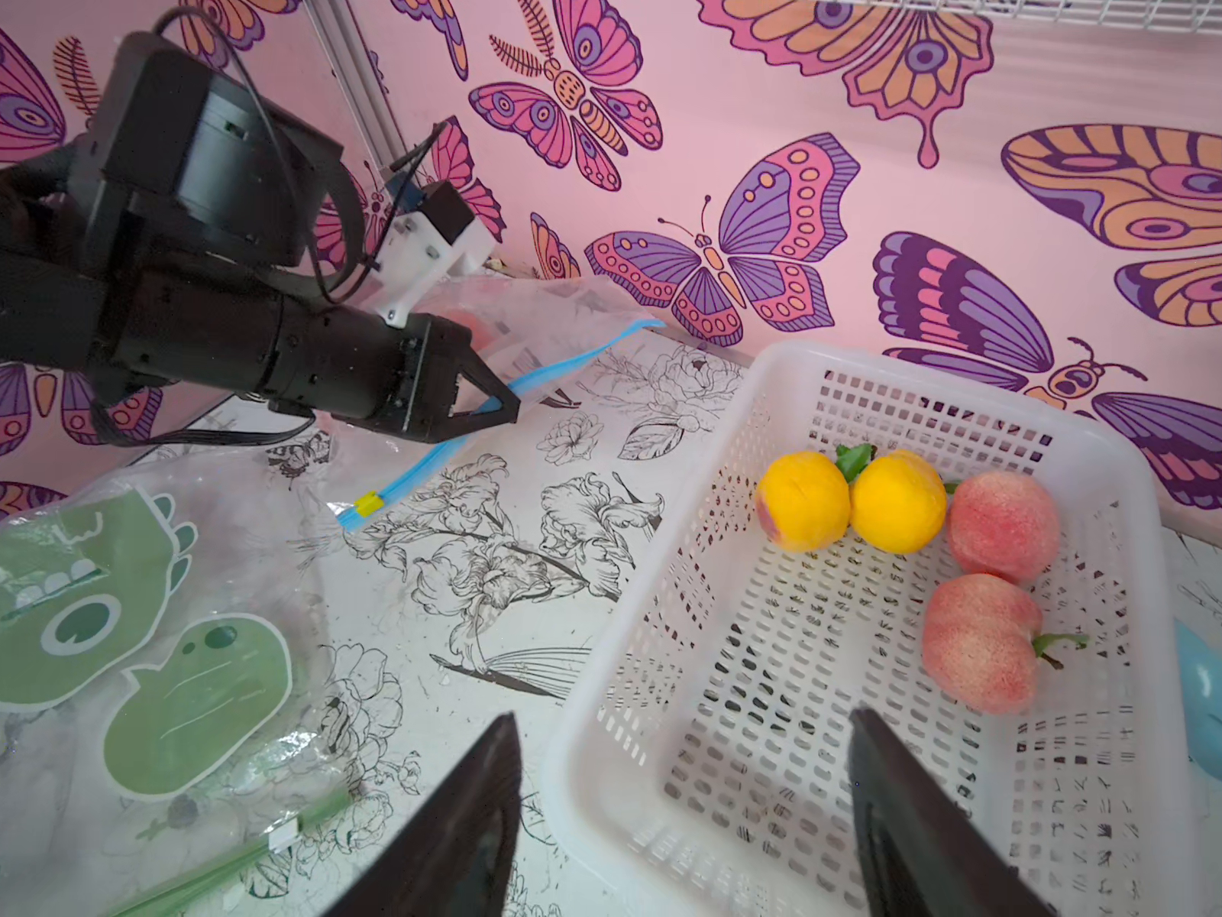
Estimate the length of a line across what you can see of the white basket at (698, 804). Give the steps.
Physical size ≈ 29.4 cm
Edge pixels: (609, 629), (1172, 629)
Apparent size = 1172 - 609 = 563 px
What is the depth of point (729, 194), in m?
0.48
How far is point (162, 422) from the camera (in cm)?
57.5
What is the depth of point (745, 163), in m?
0.45
